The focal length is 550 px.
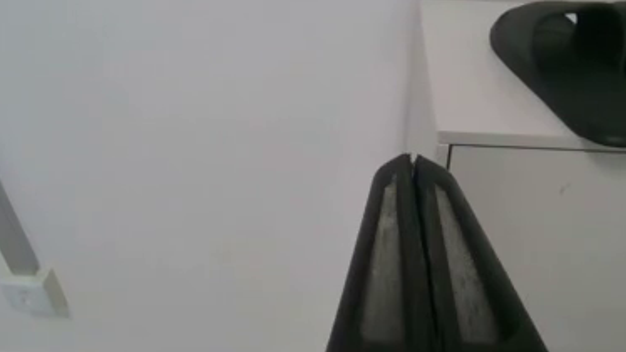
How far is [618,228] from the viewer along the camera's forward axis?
326 millimetres

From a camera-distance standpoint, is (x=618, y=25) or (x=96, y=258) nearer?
(x=618, y=25)

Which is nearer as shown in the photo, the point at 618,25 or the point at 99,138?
the point at 618,25

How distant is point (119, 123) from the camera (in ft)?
1.975

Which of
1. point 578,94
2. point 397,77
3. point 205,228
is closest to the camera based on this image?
point 578,94

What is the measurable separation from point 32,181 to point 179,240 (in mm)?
177

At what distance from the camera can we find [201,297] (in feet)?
2.456

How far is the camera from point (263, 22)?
0.526 m

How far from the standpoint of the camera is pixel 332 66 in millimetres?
543

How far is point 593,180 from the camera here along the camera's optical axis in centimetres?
30.5

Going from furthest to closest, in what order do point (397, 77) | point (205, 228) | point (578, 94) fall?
1. point (205, 228)
2. point (397, 77)
3. point (578, 94)

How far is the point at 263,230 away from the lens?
0.668m

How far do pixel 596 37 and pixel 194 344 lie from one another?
68.0 cm

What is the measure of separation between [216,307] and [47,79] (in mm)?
359

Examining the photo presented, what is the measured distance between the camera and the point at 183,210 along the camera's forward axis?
66.2cm

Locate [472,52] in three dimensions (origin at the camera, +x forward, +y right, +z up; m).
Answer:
(0.383, 0.114, 0.089)

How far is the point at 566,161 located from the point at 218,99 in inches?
14.76

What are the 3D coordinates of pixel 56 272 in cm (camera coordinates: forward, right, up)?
(74.4, -33.8, -12.7)

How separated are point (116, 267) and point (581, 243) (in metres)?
0.587

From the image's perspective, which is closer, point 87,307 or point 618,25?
point 618,25

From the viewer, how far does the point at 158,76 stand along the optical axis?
22.32 inches

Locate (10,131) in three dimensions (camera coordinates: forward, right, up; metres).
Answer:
(0.621, -0.327, 0.048)

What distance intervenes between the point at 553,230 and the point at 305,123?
311mm
